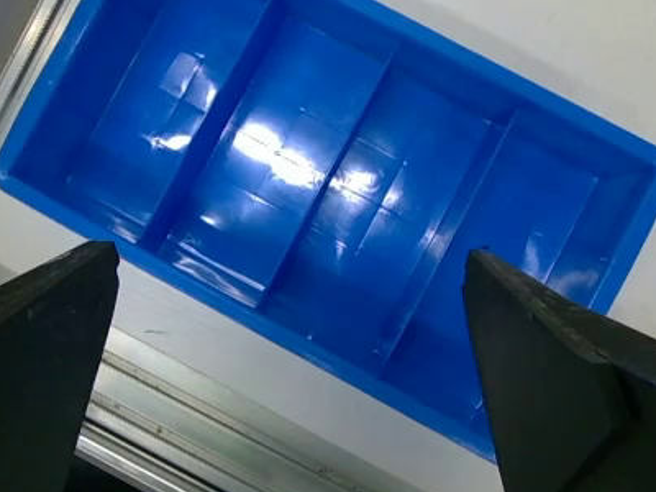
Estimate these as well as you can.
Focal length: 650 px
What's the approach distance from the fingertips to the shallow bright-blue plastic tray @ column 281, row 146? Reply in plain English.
Depth-wise, along the approach, the shallow bright-blue plastic tray @ column 281, row 146 lies in front of the fingers by 9 inches.
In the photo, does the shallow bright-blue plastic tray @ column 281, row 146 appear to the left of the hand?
Yep
